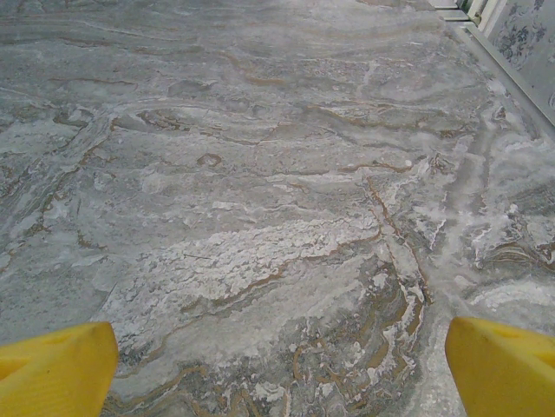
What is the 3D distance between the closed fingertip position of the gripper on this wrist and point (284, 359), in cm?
5.5

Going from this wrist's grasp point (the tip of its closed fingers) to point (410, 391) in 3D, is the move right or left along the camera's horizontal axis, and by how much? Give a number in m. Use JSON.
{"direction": "right", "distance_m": 0.052}

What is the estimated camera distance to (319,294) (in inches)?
6.25

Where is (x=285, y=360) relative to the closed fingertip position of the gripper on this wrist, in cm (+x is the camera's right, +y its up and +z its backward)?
(0.2, -2.8, -4.8)

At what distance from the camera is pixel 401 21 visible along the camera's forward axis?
33.1 cm

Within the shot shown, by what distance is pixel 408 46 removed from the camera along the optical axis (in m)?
0.301

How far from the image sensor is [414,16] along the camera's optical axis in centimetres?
33.7

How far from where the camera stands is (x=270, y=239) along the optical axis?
17.6 centimetres

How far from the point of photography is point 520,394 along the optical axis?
0.067 metres

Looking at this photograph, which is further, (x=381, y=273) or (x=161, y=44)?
(x=161, y=44)

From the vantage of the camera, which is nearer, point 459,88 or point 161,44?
point 459,88

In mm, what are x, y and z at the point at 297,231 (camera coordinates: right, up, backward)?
(10, -12, -179)

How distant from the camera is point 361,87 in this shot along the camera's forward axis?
0.261 m

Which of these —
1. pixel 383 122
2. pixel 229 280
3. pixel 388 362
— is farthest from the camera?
pixel 383 122

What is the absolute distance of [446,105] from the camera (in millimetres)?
250

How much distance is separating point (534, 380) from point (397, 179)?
5.95 inches

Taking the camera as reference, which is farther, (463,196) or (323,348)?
(463,196)

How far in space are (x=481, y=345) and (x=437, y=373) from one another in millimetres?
73

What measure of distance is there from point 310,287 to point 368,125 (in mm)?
129

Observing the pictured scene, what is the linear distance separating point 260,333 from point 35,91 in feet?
0.785

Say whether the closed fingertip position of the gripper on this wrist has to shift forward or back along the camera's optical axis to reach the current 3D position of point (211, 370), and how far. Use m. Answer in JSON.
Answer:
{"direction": "forward", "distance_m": 0.044}

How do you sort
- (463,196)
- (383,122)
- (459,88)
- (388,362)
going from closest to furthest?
(388,362)
(463,196)
(383,122)
(459,88)

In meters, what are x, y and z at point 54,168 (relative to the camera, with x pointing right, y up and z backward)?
(-0.134, 0.024, -0.201)

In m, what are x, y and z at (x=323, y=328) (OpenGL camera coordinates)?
(0.020, -0.053, -0.149)

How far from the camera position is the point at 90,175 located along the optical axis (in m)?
0.198

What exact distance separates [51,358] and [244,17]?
0.332 m

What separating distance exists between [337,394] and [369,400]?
13mm
